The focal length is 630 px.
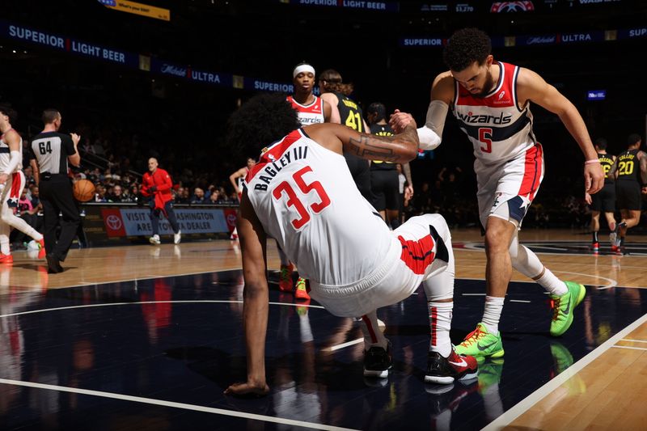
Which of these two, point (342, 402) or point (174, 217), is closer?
point (342, 402)

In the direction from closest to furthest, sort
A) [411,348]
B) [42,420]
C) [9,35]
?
1. [42,420]
2. [411,348]
3. [9,35]

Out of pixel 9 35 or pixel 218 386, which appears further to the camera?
pixel 9 35

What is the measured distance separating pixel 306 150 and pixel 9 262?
7786 mm

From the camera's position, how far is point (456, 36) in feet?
11.0

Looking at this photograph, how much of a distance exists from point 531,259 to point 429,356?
1484 millimetres

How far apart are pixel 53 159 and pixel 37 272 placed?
1.40m

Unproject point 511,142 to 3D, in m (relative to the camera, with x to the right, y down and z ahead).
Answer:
(1.13, -0.44, 3.77)

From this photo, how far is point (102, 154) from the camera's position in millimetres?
20484

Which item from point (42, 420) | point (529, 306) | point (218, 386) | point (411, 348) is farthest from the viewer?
point (529, 306)

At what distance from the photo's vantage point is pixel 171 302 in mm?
5281

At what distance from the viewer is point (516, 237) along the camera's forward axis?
13.0 ft

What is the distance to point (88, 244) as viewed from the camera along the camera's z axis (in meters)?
13.0

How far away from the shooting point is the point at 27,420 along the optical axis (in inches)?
92.0

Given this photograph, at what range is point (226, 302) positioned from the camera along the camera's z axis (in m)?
5.29

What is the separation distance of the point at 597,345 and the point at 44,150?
6.55 meters

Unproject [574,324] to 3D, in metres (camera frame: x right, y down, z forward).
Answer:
(1.72, 0.75, 4.30)

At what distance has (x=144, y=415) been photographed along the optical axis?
2.41 metres

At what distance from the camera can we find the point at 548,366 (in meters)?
3.15

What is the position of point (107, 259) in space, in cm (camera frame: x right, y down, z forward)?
(-329, 68, 957)

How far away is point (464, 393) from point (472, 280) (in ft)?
14.3

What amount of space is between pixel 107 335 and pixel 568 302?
2917 millimetres

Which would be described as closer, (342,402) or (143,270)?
(342,402)
